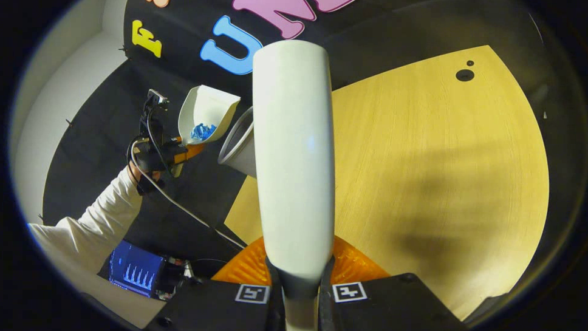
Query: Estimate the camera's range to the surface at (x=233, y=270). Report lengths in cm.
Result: 8.3cm from the camera.
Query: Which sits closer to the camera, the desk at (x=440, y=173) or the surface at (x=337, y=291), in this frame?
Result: Going with the surface at (x=337, y=291).
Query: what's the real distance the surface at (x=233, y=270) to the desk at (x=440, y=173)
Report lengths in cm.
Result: That's roughly 36.5cm.
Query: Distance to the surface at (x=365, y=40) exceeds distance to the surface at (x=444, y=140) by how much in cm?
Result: My estimate is 16.7cm.
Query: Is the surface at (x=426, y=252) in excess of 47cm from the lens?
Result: nope
